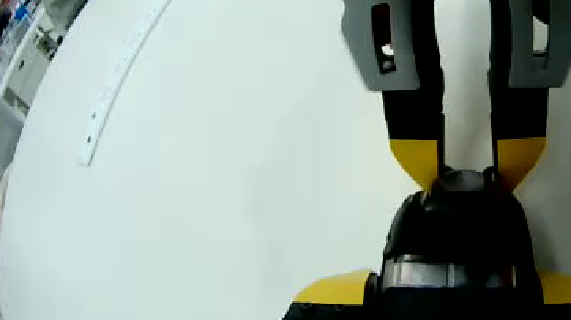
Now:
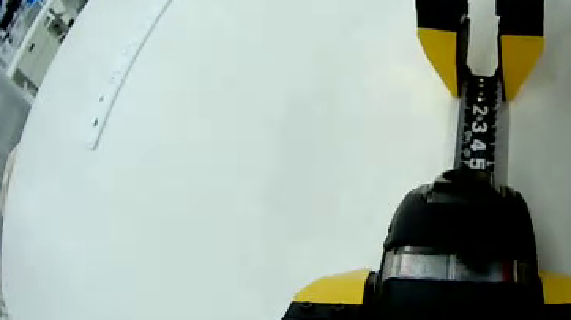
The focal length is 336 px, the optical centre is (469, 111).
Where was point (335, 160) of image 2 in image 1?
[331, 174]
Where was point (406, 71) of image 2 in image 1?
hidden
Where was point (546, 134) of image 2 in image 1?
hidden
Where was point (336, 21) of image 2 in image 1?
[325, 36]
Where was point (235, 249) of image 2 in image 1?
[237, 266]
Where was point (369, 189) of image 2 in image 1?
[366, 202]
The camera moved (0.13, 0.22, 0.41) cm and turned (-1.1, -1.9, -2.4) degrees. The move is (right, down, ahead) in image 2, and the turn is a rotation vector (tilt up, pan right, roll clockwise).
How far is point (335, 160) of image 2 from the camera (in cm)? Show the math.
In image 1: (331, 174)
Lens distortion: too large to triangulate
Depth ≈ 17.9 cm
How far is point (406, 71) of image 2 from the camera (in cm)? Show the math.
In image 1: hidden, so can't triangulate
Depth ≈ 20.8 cm
